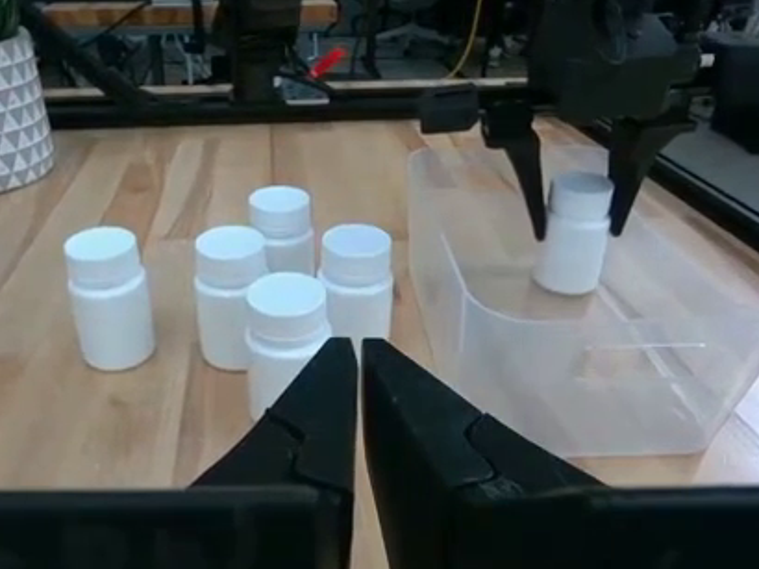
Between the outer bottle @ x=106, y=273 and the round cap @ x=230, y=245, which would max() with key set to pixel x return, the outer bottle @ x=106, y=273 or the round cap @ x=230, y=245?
the round cap
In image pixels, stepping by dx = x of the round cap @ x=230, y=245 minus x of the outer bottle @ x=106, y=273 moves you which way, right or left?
right
